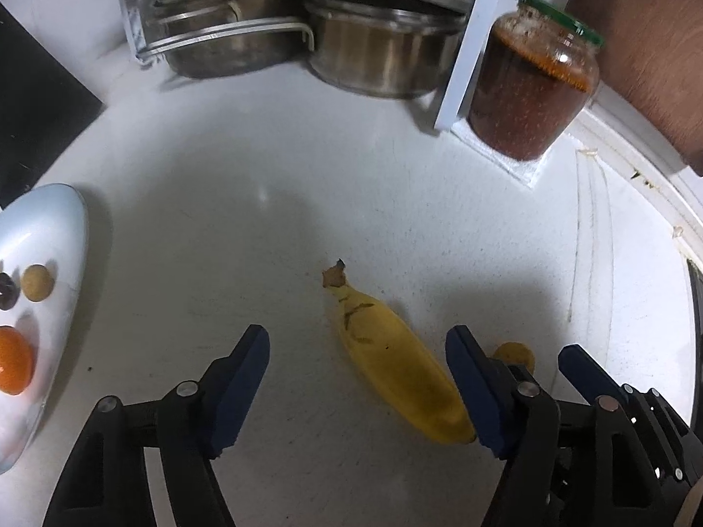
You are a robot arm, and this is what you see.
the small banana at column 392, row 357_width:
2.9 cm
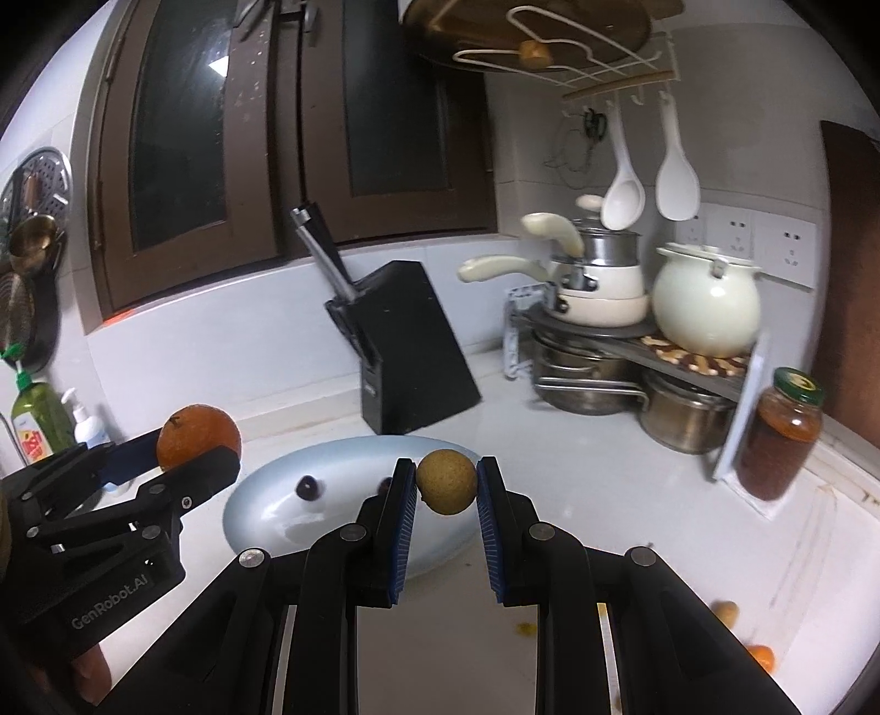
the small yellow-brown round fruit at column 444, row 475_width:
2.0 cm
